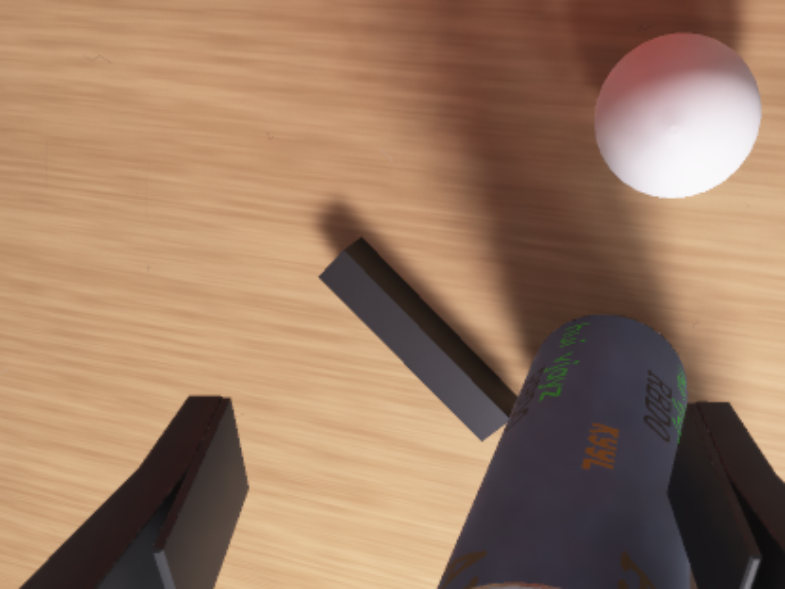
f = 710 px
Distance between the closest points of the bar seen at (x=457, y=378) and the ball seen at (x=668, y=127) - 3 inches
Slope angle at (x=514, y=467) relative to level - 90 degrees
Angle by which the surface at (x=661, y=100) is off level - 21 degrees
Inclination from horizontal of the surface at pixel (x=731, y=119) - 39 degrees
